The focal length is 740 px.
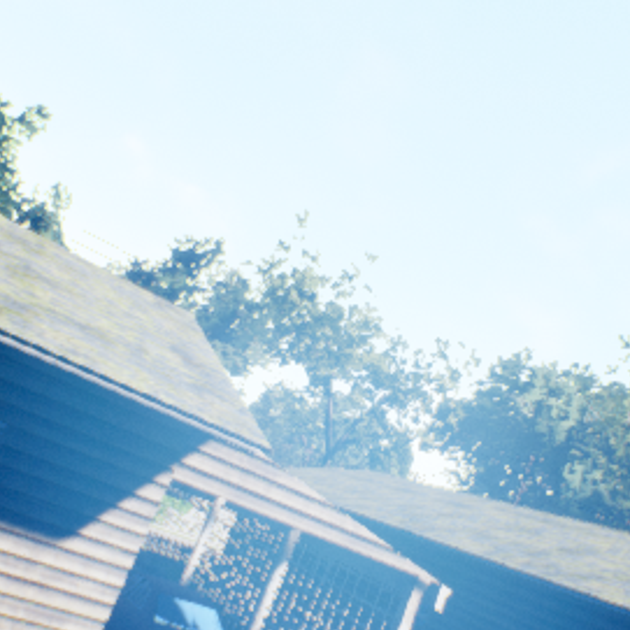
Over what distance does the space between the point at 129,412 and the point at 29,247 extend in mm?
4464

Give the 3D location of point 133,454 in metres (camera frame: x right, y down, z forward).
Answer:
(-2.32, 1.87, 9.76)

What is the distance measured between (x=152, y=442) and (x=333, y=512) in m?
2.94

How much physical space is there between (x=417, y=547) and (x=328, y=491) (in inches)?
200

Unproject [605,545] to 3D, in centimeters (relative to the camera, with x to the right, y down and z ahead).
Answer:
(700, 559, 1692)

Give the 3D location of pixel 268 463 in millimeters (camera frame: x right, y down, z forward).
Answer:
(-633, 2184, 10553)

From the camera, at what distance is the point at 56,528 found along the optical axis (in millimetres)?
9291

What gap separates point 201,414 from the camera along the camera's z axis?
8917 mm

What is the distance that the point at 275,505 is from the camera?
10.6 metres

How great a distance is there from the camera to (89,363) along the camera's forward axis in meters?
8.45

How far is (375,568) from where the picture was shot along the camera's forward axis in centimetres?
1345

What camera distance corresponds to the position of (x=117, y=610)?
47.8ft

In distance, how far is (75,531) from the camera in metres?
9.38

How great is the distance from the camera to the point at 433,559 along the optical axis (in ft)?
58.0

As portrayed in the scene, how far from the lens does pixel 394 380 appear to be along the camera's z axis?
186 feet
